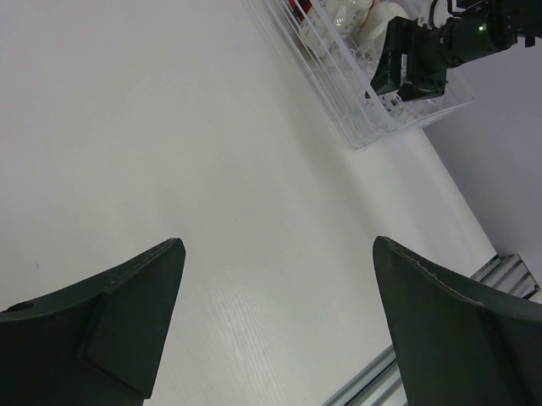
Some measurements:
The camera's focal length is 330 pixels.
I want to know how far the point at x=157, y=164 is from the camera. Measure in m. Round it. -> 0.43 m
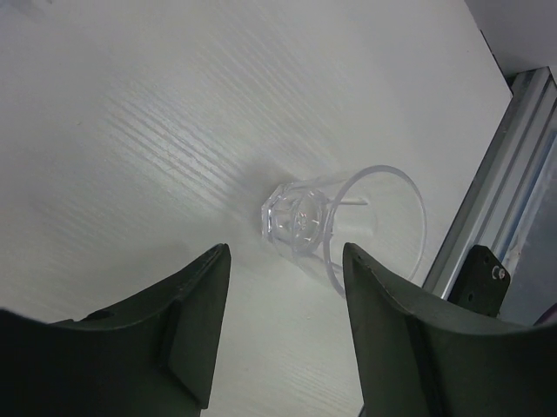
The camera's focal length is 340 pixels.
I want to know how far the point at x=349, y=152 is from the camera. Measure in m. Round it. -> 0.23 m
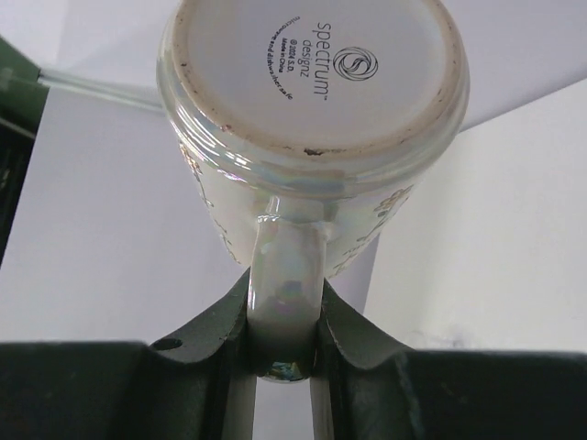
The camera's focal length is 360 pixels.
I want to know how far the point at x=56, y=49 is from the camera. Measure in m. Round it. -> 0.82 m
